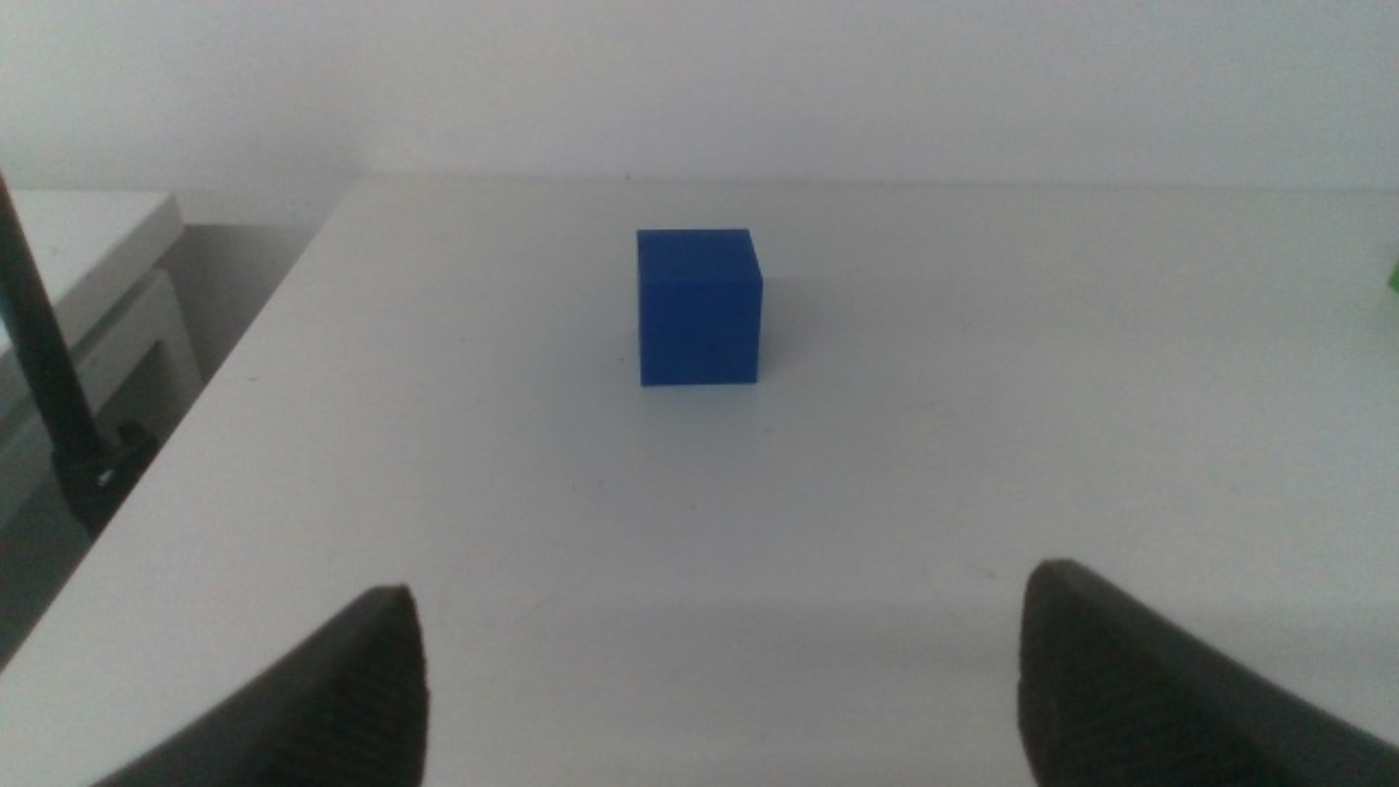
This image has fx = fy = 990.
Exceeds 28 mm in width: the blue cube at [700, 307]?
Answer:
yep
